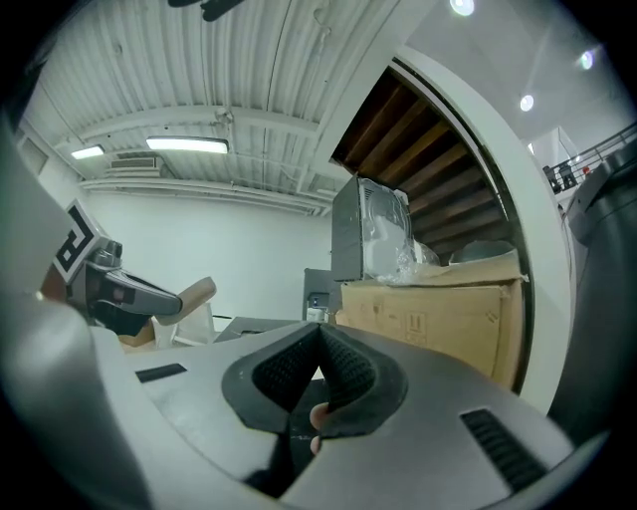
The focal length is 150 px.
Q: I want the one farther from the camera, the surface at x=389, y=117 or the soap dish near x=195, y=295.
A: surface at x=389, y=117
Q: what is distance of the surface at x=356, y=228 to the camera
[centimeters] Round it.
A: 103
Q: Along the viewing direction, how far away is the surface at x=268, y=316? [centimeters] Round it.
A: 233
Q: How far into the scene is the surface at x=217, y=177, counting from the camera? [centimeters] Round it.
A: 232
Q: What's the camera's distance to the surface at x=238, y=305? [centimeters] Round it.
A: 222
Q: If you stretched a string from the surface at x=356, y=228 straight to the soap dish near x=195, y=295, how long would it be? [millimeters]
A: 983
